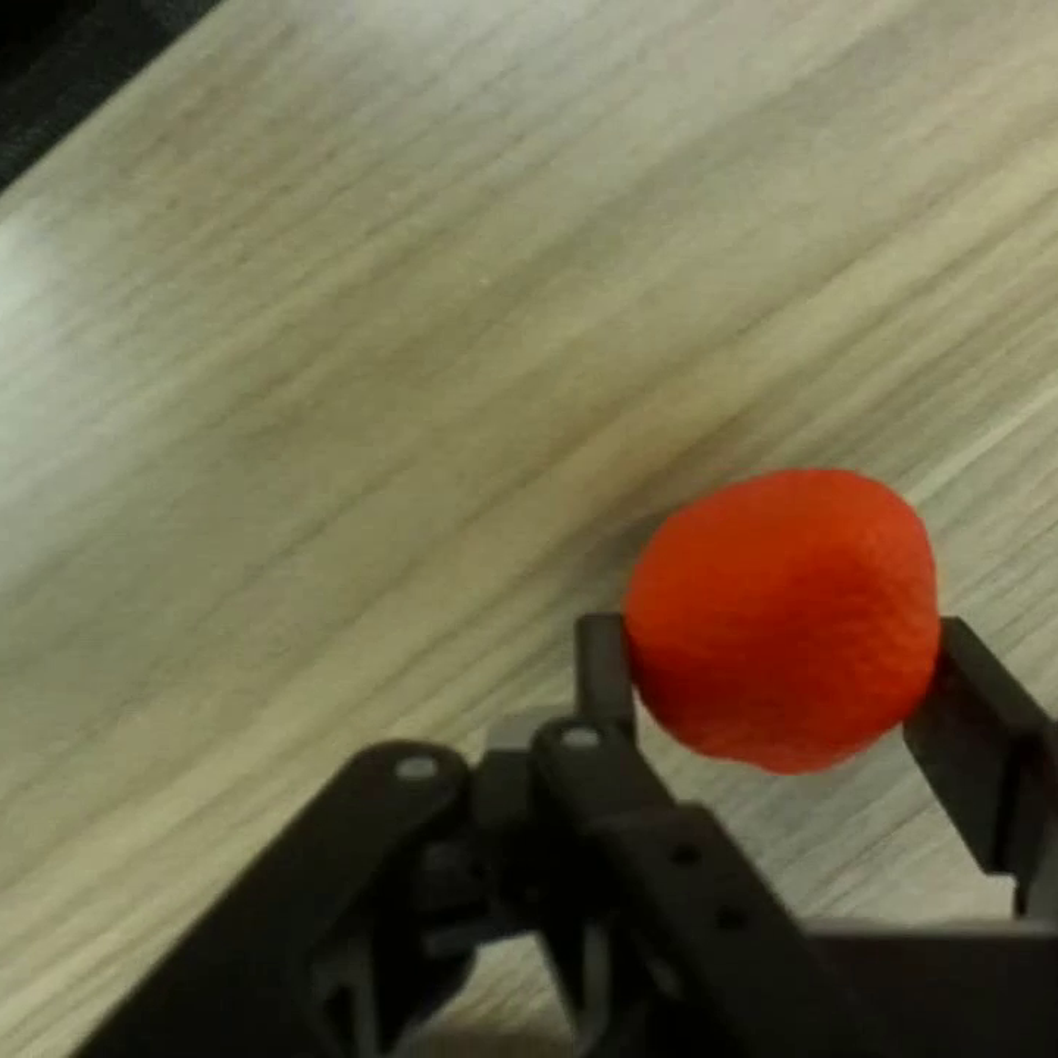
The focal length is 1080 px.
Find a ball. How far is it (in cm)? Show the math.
Location: (785, 578)
Edges: (629, 645), (936, 600)
Apparent span = sqrt((936 - 629)^2 + (645 - 600)^2) = 310 px
Physical span ≈ 4.4 cm
Depth = focal length * physical span / apparent span = 1080 * 4.4 / 310 = 15.3 cm
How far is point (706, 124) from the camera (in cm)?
16.5
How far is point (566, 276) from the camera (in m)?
0.17
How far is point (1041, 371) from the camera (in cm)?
18.9
